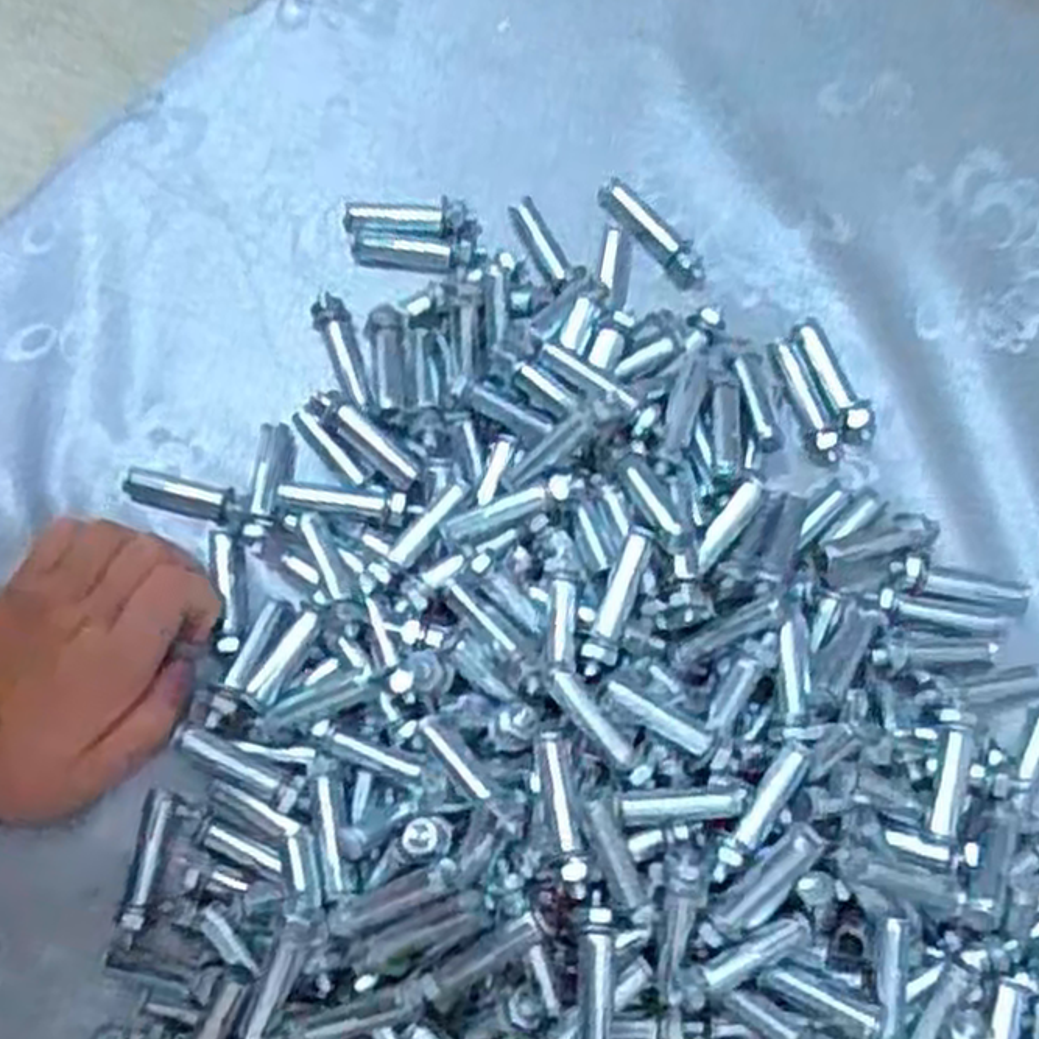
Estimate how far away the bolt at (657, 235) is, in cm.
52.1
